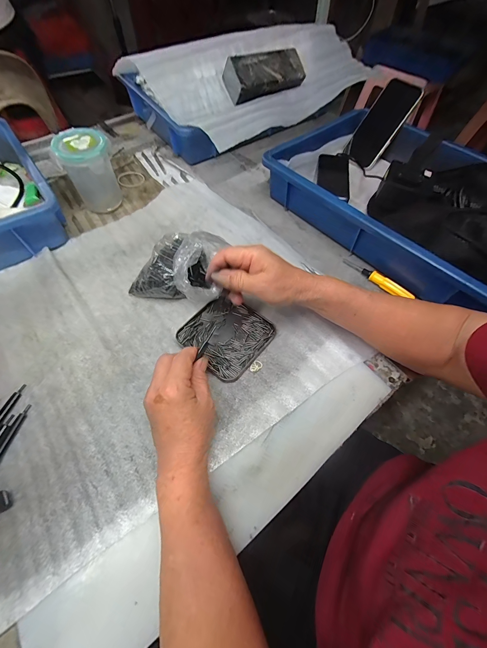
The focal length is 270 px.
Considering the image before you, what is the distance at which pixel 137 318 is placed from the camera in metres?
0.378

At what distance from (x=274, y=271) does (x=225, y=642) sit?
291 millimetres

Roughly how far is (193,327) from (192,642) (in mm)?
282

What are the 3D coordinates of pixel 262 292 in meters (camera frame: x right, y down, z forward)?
(0.021, -0.034, 0.293)

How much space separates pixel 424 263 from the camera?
0.347m

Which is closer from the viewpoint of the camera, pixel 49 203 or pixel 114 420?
pixel 114 420

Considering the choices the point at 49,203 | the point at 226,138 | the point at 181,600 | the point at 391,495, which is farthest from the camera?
the point at 226,138

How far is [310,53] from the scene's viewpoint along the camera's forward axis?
0.588 m

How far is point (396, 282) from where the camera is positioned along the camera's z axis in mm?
402

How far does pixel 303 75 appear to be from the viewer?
562mm

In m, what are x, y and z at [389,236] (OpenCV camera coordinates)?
(0.193, -0.116, 0.363)

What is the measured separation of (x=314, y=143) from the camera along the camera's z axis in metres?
0.498

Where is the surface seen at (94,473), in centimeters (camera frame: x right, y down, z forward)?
(-15.2, 15.2, 27.8)

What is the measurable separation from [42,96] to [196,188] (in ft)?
1.386

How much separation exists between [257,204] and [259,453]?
0.422 meters

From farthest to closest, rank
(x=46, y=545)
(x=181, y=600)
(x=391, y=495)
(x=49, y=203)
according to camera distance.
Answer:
(x=49, y=203), (x=391, y=495), (x=46, y=545), (x=181, y=600)

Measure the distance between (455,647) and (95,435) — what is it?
1.062 ft

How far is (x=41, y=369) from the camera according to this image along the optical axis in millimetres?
333

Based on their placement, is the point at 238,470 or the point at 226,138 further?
the point at 226,138

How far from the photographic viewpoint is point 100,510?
0.261 m

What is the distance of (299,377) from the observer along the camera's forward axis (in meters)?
0.330

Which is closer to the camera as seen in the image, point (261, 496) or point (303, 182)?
point (261, 496)

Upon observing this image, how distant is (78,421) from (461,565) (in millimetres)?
354
